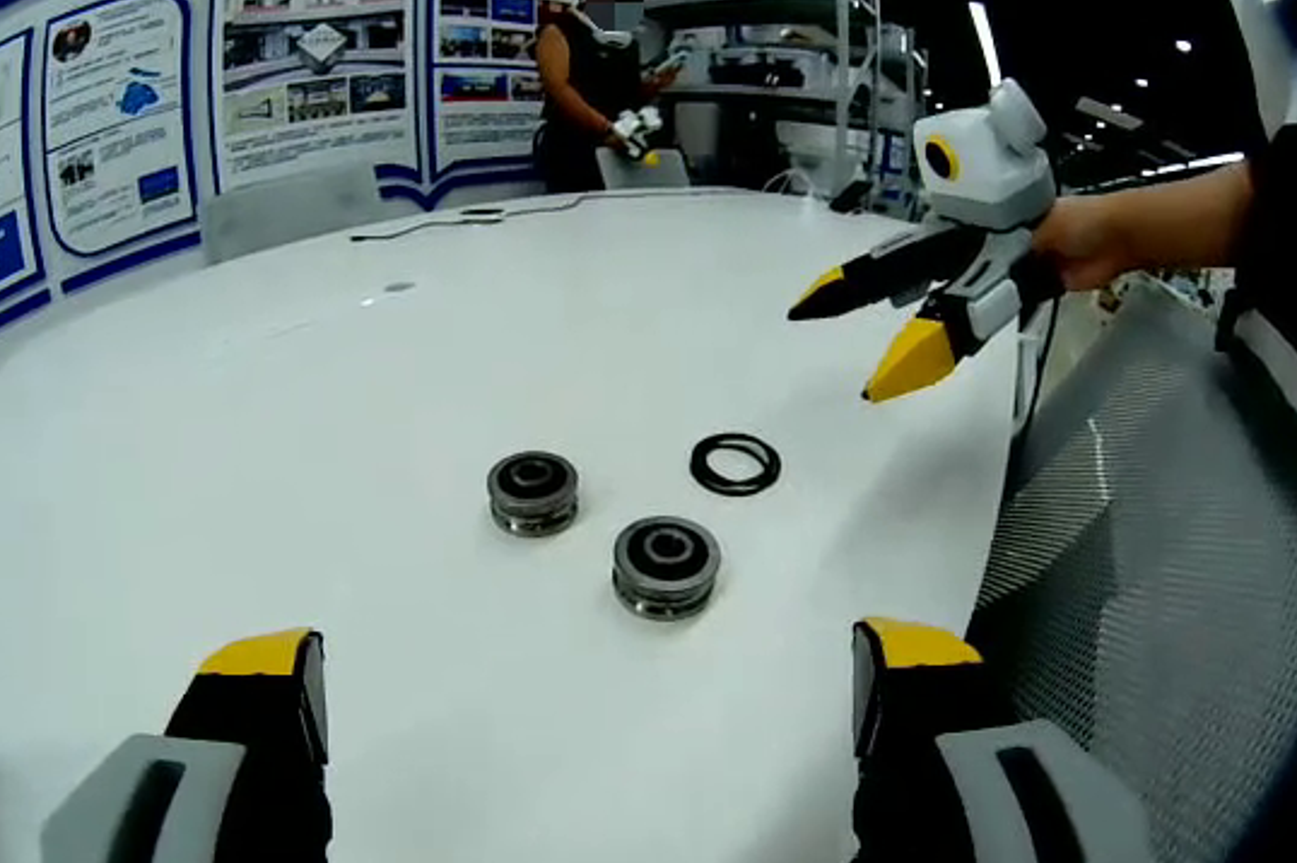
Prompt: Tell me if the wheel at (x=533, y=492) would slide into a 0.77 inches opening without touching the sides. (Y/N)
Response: N

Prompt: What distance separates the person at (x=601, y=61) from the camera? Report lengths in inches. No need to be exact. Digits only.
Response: 55

